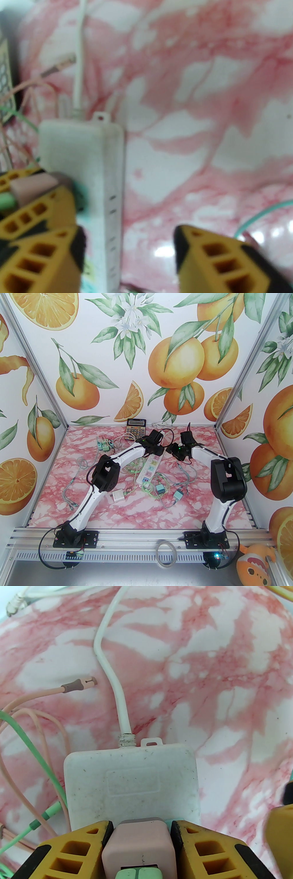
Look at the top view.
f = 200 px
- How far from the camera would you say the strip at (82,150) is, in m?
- Around 0.135 metres.
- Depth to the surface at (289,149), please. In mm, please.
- Around 98 millimetres.
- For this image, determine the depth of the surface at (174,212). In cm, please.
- Around 14.3 centimetres.
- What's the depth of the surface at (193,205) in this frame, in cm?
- Around 13.5 centimetres.
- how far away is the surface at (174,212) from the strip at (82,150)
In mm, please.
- Around 81 millimetres.
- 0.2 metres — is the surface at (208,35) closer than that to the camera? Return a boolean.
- True
